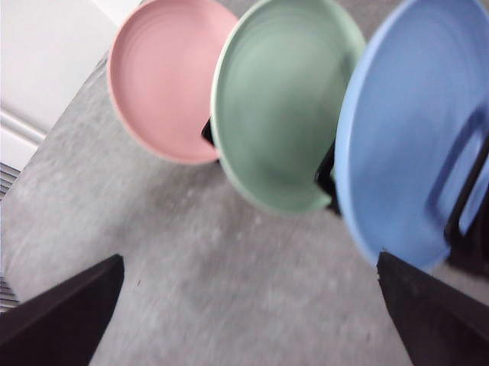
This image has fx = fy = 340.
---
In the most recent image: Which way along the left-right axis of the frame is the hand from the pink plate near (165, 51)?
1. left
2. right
2
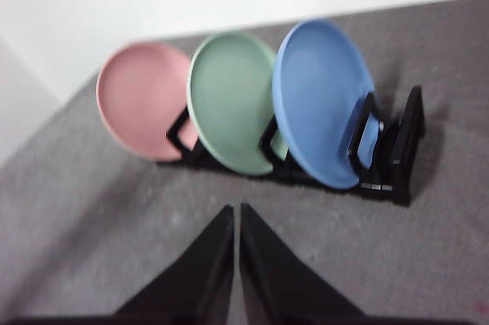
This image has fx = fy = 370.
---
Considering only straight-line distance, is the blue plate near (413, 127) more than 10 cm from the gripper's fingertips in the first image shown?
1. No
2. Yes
2
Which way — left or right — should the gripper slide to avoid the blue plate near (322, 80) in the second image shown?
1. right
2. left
2
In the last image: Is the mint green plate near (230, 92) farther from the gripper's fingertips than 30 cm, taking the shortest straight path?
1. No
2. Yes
2
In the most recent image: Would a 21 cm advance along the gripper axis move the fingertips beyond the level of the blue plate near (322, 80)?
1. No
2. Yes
1
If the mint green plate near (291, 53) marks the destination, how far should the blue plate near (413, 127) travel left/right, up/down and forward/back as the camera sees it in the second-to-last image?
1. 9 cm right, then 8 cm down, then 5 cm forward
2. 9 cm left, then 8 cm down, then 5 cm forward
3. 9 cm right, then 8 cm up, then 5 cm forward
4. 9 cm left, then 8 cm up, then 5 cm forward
4
